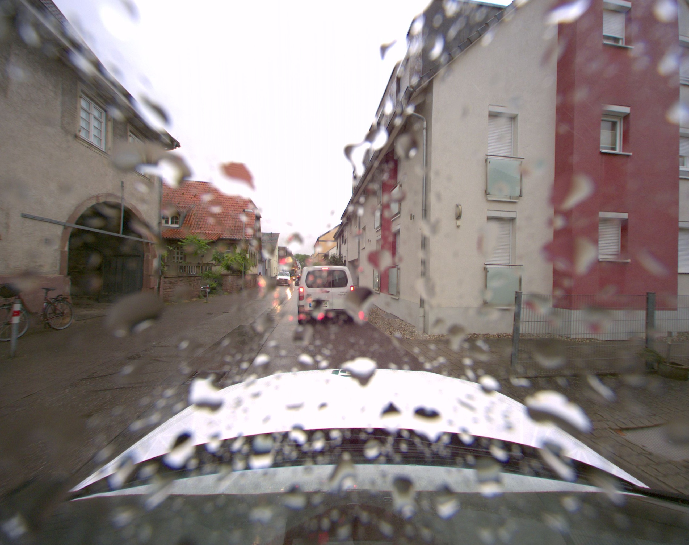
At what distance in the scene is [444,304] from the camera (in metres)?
6.72

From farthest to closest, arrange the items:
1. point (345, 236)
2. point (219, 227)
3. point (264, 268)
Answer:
point (264, 268) > point (345, 236) > point (219, 227)

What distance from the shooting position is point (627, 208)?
688 cm

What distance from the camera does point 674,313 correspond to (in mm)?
7055

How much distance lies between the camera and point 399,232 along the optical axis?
31.1 ft

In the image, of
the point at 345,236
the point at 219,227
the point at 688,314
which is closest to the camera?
the point at 688,314

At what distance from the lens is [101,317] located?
25.6 feet

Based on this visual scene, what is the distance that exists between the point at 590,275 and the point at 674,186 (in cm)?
360

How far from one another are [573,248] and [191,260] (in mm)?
22901

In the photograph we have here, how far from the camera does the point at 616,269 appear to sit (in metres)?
6.83

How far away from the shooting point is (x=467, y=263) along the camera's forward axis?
6833 millimetres

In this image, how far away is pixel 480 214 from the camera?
22.6ft

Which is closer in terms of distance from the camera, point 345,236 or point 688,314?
point 688,314

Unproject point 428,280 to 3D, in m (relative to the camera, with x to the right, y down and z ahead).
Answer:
(2.04, 0.23, 6.69)

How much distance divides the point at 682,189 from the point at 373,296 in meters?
10.8

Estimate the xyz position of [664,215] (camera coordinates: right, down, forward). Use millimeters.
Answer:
(8614, -1503, 7042)

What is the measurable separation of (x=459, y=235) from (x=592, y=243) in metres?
3.46

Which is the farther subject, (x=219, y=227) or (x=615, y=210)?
(x=219, y=227)

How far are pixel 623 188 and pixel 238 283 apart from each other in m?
20.6

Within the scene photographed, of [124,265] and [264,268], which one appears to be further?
[264,268]

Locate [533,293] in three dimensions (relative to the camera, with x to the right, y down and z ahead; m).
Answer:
(5.07, 0.61, 7.10)

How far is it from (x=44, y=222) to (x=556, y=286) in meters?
13.1

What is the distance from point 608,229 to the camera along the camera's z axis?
275 inches
